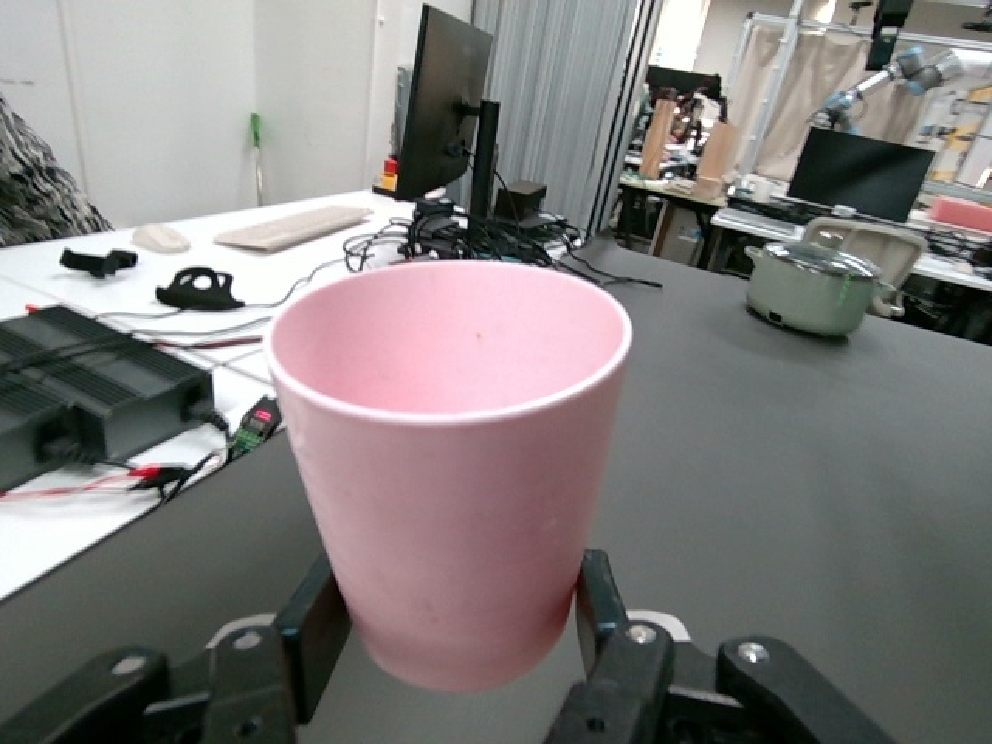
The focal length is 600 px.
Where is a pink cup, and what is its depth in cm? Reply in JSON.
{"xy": [450, 388], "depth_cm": 16.0}
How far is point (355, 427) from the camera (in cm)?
9.0
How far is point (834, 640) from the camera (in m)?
0.50
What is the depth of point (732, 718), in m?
0.10
